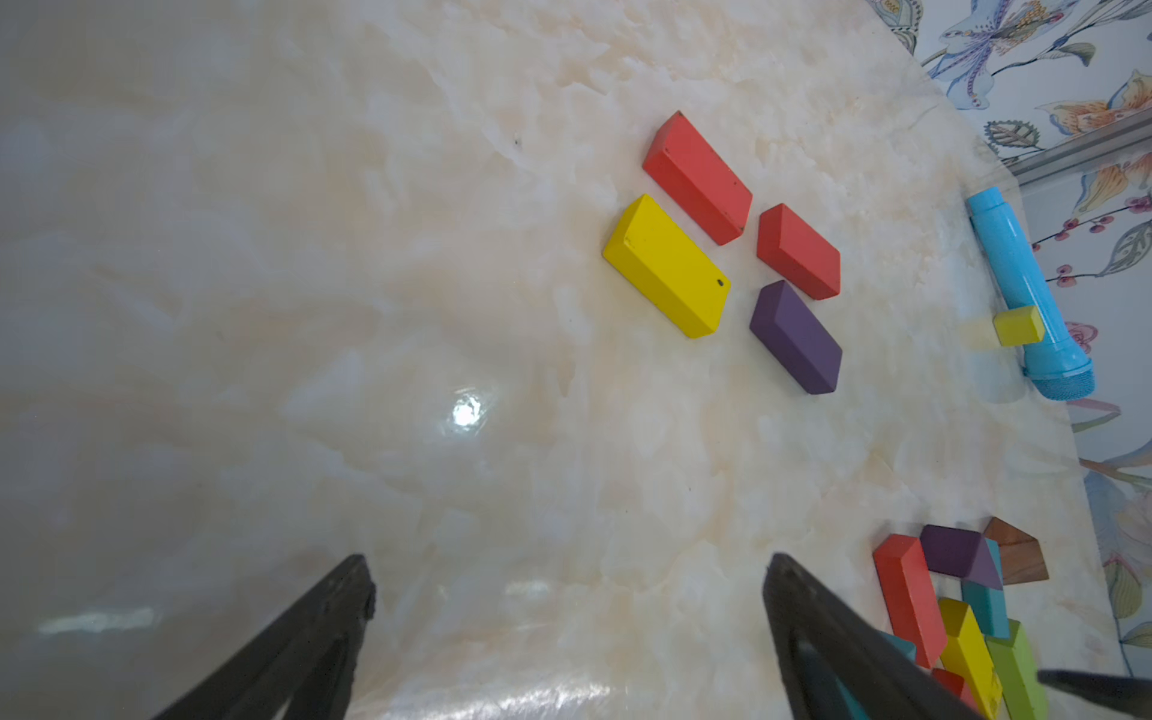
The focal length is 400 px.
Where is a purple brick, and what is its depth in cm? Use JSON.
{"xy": [795, 336], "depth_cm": 21.4}
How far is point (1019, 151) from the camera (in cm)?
62.8
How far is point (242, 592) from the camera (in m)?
0.10
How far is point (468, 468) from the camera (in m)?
0.13
